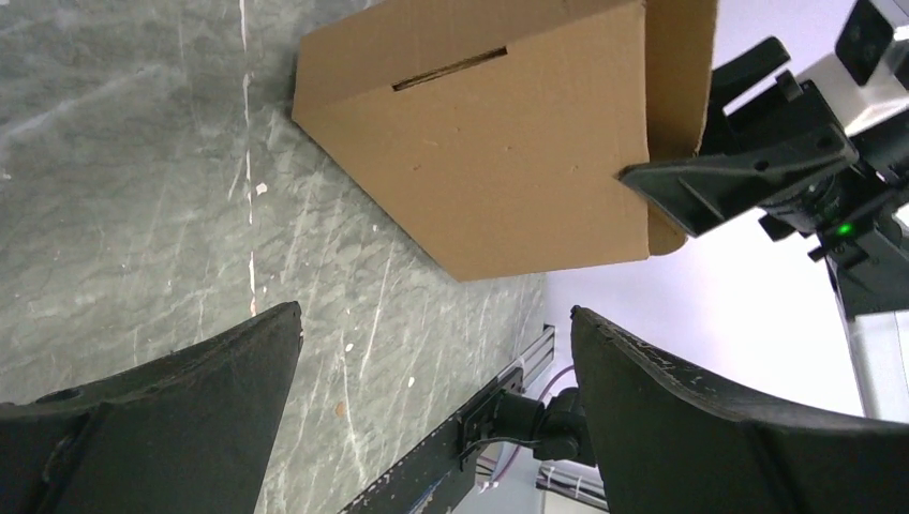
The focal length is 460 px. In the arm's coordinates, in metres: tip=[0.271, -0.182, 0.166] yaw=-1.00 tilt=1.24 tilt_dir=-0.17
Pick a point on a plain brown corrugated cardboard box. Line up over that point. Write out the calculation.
Plain brown corrugated cardboard box: pixel (483, 104)
Spot straight below the gripper: (152, 276)
Gap right in the image: about 0.113 m
Gap up in the image: about 0.090 m
Image right, in the arm's axes = (cos(yaw), sin(yaw)) = (cos(-1.00), sin(-1.00)) = (0.540, -0.841)
Image up, in the arm's axes = (-sin(yaw), cos(yaw)) = (0.841, 0.540)
Move = gap right * image right + gap up * image up = 0.113 * (0.540, -0.841) + 0.090 * (0.841, 0.540) = (0.137, -0.046) m
Goal = tip + move = (0.271, -0.182) + (0.137, -0.046) = (0.408, -0.228) m
Distance to move = sqrt(0.137^2 + (-0.046)^2) = 0.145 m
Already lined up (within 0.02 m)? 0.145 >= 0.02, so no
